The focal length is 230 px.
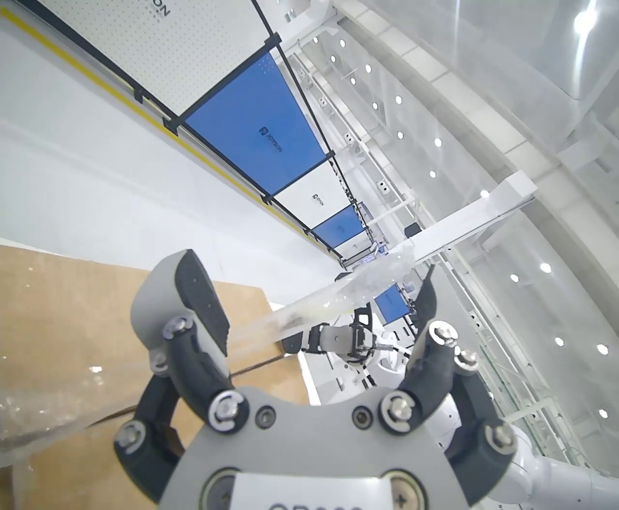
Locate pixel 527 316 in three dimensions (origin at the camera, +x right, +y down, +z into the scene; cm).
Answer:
(528.7, 153.0, 549.3)

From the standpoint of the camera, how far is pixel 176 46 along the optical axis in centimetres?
152.6

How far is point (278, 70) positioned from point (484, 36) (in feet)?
15.384

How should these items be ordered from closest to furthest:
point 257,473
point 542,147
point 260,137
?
point 257,473 → point 260,137 → point 542,147

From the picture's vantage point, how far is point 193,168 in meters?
1.957

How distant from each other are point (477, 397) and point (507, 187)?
597.7 cm

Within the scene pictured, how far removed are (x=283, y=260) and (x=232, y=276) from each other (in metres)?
1.076

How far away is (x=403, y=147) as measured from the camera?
674.8 centimetres

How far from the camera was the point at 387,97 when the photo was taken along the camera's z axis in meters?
6.308

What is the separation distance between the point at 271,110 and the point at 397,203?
5.225 metres

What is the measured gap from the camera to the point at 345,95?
6.900 m

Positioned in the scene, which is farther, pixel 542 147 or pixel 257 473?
pixel 542 147

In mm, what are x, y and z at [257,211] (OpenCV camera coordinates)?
(-690, -533, 2795)

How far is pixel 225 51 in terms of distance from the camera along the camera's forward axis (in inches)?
65.81

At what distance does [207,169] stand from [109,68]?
0.939 metres

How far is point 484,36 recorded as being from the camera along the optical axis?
12.704 feet

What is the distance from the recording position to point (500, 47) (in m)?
3.746

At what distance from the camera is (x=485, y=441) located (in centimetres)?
5.9

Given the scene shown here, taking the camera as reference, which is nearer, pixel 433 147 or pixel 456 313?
pixel 456 313

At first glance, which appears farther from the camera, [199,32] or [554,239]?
[554,239]

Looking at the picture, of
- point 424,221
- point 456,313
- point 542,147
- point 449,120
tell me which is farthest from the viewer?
point 424,221

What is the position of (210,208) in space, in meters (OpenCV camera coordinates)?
(-0.857, -0.388, 1.875)

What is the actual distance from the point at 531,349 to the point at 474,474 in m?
7.626
